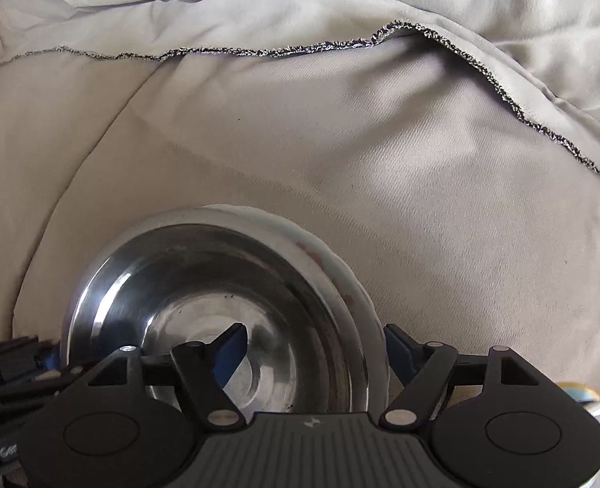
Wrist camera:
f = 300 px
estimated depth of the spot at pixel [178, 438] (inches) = 1.8
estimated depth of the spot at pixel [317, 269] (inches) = 4.4
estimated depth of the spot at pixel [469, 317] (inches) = 6.6
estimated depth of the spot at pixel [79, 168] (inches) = 9.9
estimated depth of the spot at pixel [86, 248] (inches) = 8.5
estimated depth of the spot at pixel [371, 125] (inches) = 8.4
